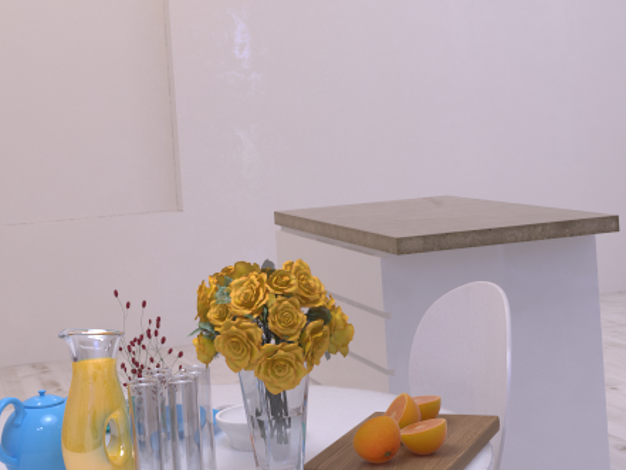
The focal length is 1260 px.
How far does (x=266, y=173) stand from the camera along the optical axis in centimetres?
670

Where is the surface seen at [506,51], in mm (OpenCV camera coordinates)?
(1093, -1036, 7071)

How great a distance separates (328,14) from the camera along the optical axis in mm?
6739

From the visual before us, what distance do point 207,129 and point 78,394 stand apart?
482 centimetres

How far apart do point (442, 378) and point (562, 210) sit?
51.6 inches

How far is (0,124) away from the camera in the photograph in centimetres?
640

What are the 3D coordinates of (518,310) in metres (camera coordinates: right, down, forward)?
(0.57, 0.21, 3.53)

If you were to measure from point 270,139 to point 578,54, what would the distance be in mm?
1909

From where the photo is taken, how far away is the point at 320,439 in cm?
218

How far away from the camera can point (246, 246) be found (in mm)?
6701

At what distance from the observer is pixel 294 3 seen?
6.68 metres

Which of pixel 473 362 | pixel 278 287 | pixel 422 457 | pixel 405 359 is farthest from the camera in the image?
pixel 405 359

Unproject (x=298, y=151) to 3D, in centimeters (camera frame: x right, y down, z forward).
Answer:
(-8, -45, 675)

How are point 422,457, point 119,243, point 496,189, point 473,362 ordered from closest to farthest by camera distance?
point 422,457 < point 473,362 < point 119,243 < point 496,189

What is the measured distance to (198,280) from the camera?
21.8 ft

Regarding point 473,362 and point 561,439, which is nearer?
point 473,362

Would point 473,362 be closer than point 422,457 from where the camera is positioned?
No

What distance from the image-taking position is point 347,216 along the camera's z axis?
398 cm

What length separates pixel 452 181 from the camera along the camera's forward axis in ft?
23.1

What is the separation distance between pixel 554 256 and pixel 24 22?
3.75 meters

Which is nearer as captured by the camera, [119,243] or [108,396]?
[108,396]

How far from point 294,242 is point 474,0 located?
3.27 metres

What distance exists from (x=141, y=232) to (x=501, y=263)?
3.33m
